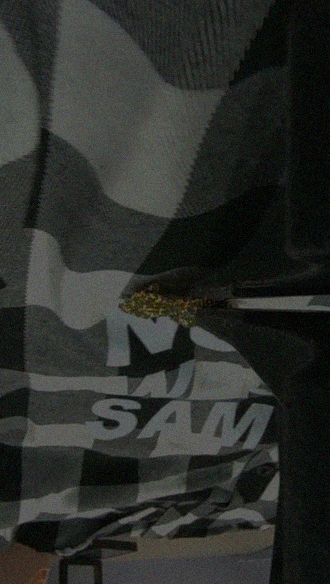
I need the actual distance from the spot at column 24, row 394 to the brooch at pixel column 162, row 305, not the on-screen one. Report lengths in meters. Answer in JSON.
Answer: {"answer_m": 0.100}
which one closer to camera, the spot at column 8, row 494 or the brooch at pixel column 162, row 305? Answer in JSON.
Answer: {"answer": "brooch at pixel column 162, row 305"}
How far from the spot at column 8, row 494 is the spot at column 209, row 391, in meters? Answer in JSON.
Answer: {"answer_m": 0.136}
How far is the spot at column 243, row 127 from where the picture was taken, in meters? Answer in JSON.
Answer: {"answer_m": 0.095}
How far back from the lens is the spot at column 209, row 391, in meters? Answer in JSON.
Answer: {"answer_m": 0.236}
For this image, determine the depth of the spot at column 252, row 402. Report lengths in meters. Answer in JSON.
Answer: {"answer_m": 0.259}
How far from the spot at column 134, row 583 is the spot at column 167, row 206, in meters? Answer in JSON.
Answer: {"answer_m": 0.816}
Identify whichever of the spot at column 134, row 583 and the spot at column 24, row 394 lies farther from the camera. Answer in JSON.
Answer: {"answer": "spot at column 134, row 583"}
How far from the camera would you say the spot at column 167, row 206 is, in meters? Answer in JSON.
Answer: {"answer_m": 0.113}
